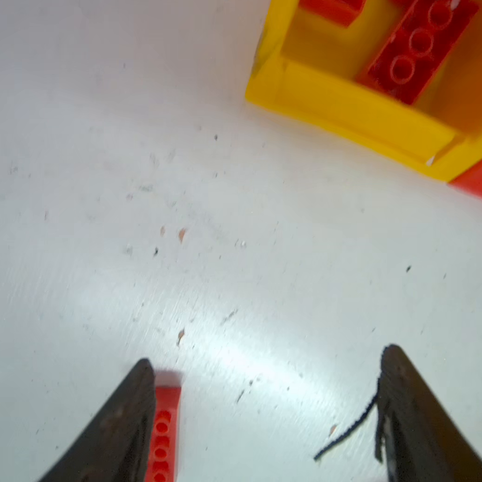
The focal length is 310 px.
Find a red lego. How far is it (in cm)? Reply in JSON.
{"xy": [403, 65], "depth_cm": 17.2}
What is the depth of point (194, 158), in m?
0.195
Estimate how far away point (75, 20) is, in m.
0.184
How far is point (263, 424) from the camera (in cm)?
21.6
